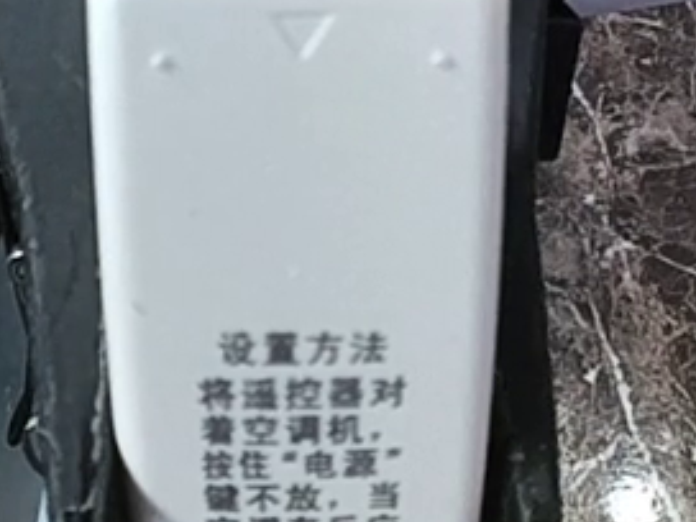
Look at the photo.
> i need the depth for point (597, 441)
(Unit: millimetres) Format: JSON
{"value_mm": 417}
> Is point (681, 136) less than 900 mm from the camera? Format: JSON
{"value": true}
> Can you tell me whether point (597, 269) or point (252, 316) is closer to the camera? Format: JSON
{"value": "point (252, 316)"}
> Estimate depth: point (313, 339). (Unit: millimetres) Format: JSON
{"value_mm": 63}
